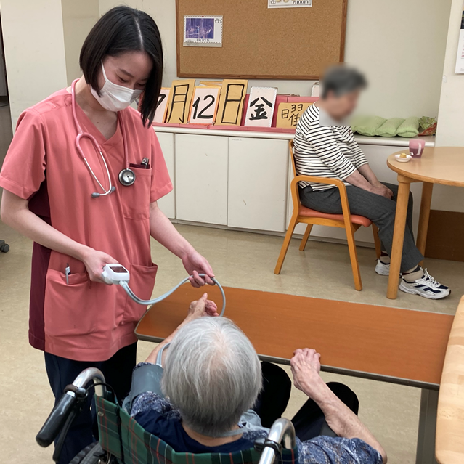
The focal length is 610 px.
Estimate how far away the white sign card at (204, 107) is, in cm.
447.3
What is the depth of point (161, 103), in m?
4.559
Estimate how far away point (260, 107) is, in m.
4.293
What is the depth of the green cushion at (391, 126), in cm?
365.8
